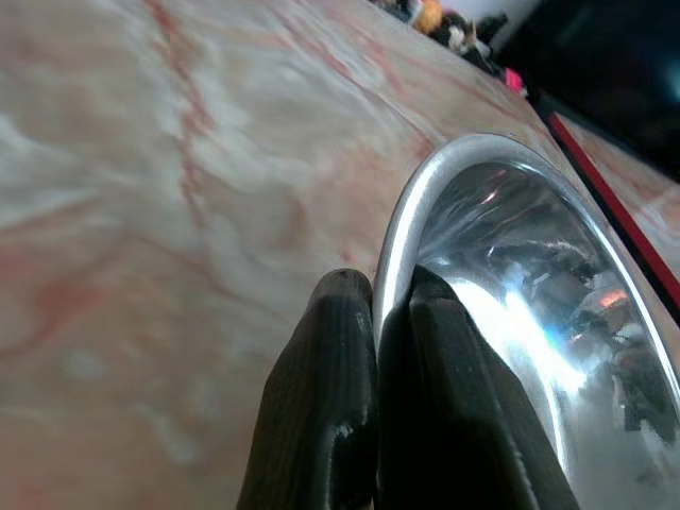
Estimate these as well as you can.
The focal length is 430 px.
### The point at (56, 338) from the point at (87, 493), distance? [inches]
2 in

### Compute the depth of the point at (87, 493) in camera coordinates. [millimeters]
130 mm

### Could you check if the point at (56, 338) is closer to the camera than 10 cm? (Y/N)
N

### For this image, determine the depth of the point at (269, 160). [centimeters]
28 cm

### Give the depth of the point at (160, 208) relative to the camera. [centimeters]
21 cm

